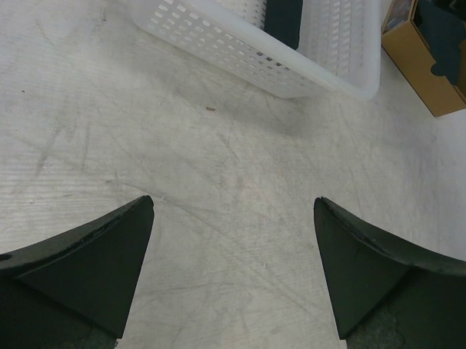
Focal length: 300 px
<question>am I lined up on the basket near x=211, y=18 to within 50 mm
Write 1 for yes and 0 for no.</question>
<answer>1</answer>
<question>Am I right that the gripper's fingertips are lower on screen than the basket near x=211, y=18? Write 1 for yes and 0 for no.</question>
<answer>1</answer>
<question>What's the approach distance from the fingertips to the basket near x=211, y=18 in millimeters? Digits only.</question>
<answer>132</answer>
